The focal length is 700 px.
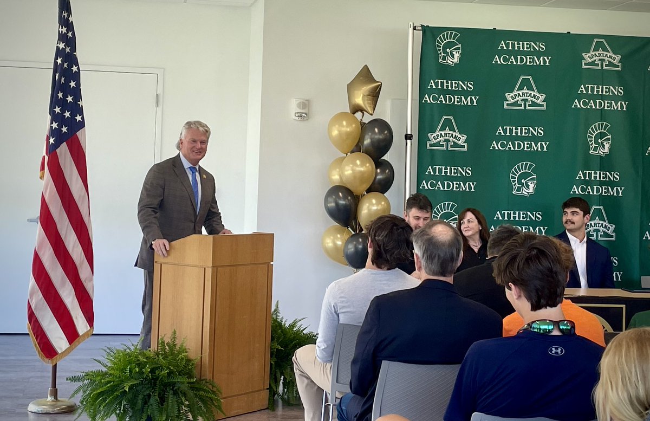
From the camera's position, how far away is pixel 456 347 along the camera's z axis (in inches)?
98.9

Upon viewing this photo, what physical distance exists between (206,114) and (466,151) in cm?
268

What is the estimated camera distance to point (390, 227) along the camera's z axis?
3229 millimetres

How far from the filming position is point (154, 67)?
714cm

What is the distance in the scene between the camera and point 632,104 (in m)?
6.98

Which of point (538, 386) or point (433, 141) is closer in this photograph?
point (538, 386)

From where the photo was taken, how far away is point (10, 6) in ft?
22.7

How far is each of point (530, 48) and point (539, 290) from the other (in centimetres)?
523

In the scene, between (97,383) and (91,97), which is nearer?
(97,383)

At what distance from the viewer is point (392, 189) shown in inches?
270

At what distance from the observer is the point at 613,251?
6918mm

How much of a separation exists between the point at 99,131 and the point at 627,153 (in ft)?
17.4

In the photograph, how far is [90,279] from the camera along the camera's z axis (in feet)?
14.8

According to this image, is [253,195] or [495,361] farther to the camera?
[253,195]

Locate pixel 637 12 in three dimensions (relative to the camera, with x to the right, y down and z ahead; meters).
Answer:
(3.25, -2.06, 7.27)

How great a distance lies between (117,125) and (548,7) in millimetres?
4562

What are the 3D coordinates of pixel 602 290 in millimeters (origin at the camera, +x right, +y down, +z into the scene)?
(2096, 602, 5277)

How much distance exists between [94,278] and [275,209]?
2049 mm

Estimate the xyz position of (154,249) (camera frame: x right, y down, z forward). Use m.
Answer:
(-1.05, 0.24, 4.31)

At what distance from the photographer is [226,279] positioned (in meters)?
4.18

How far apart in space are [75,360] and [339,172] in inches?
111

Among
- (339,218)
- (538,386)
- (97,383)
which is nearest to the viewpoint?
(538,386)

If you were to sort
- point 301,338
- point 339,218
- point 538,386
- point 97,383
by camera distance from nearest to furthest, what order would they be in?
point 538,386, point 97,383, point 301,338, point 339,218
